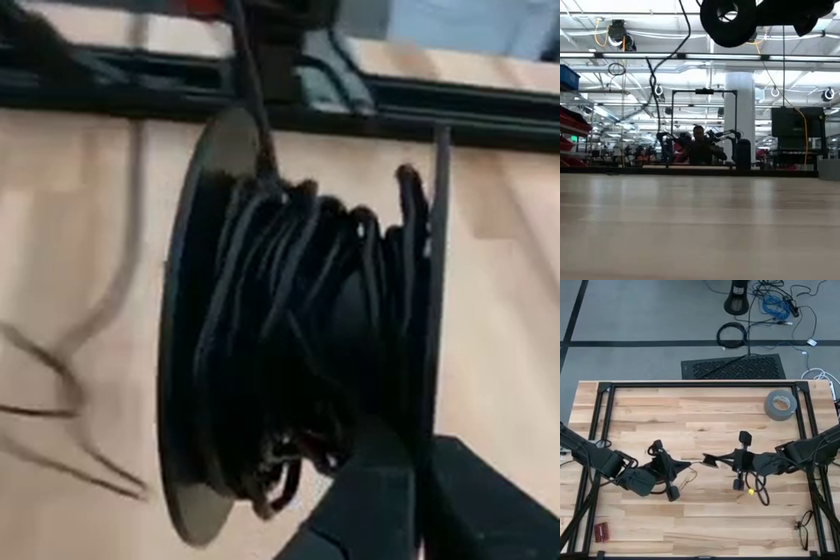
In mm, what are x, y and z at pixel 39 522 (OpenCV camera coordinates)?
(-101, 103, 328)

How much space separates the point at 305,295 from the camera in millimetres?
123

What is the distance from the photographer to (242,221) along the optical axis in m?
0.13

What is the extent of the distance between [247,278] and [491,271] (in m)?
0.41

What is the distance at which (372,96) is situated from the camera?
0.61 meters

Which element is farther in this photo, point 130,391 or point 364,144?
point 364,144

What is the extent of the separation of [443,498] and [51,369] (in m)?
0.34

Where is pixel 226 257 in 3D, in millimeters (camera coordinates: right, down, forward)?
(-8, -3, 126)

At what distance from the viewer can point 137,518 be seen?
334 millimetres

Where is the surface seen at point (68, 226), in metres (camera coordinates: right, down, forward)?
(-0.126, -0.032, 0.480)

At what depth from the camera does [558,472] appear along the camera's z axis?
0.38 meters

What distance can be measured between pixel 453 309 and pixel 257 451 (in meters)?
0.36

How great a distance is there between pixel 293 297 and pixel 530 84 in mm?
686

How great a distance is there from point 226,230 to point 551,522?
0.07 meters

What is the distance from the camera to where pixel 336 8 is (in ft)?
1.87

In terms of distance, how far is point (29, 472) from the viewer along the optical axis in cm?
34.6

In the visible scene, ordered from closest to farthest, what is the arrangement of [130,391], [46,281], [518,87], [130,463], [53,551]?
[53,551] → [130,463] → [130,391] → [46,281] → [518,87]

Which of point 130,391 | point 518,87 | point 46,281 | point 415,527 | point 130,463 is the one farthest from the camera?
point 518,87

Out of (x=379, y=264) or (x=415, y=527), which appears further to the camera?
(x=379, y=264)

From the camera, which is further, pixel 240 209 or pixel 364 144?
pixel 364 144

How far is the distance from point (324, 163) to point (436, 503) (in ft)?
1.65

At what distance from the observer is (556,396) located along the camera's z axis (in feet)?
1.40

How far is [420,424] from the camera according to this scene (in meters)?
0.10
